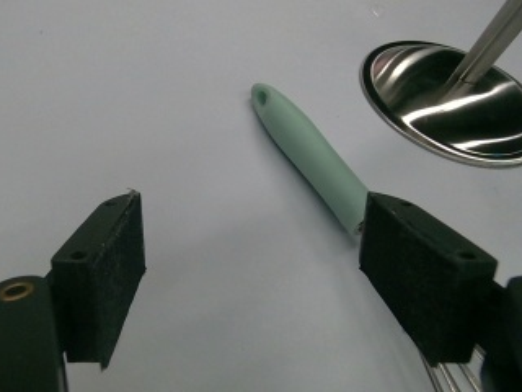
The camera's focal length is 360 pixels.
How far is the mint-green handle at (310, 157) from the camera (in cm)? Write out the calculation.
True size ~ 2.4 cm
Opposite edges: (296, 169), (328, 143)
Size in the image = sqrt((328 - 296)**2 + (169 - 143)**2) = 41 px
Distance from the camera = focal length * true size / size in the image = 360 * 2.4 / 41 = 21.1 cm
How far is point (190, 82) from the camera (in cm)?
26.3
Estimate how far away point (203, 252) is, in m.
0.185
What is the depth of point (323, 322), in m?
0.170
